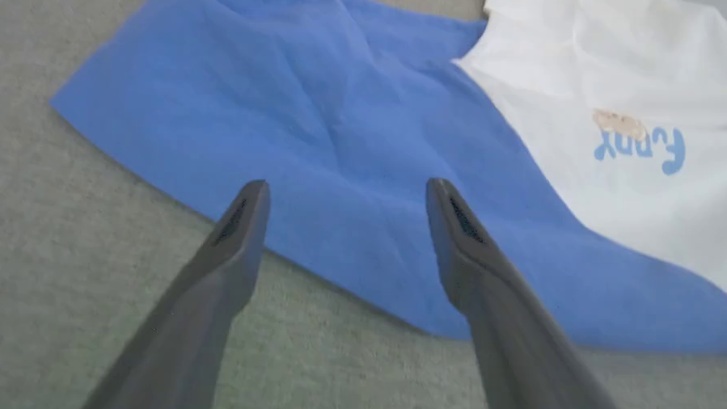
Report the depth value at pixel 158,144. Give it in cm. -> 14.1 cm
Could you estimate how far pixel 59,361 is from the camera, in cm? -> 10.7 cm
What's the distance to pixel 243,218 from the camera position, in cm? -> 9.5 cm
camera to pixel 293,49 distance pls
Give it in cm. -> 15.5 cm
